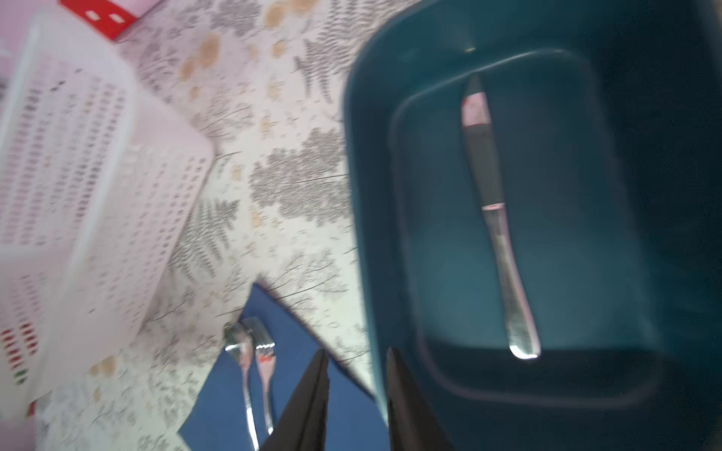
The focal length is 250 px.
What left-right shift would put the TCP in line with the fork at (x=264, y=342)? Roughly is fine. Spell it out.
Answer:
nine centimetres to the left
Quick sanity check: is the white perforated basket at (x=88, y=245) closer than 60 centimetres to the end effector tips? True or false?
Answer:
true
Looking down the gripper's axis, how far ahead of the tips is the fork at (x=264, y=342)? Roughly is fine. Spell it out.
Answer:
eleven centimetres
